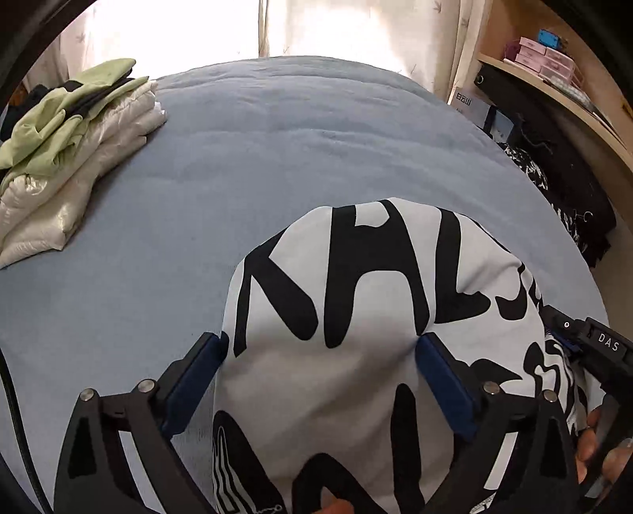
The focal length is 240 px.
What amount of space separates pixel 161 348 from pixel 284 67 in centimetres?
75.0

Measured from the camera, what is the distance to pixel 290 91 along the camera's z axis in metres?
0.367

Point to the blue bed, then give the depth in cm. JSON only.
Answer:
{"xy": [277, 159], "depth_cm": 22.8}

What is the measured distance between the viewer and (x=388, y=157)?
260 millimetres

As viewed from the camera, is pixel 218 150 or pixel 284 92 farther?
pixel 284 92

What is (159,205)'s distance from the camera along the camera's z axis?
0.180m

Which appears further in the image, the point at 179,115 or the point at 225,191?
the point at 179,115

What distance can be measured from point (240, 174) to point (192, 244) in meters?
0.088

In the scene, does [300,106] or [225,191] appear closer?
[225,191]

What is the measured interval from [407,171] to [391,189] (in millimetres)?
52

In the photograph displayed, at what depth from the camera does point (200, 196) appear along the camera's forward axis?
0.186 metres

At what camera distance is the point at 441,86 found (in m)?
0.686

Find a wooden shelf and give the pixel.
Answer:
[559,99]

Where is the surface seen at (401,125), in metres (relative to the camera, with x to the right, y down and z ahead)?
(0.142, -0.236, 0.329)

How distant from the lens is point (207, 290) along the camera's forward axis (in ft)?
0.469

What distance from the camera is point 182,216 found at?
17.4cm

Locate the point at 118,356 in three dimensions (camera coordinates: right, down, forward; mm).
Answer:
(-128, 57, 110)

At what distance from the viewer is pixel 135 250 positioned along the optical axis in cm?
15.3

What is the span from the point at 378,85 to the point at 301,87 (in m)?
0.232
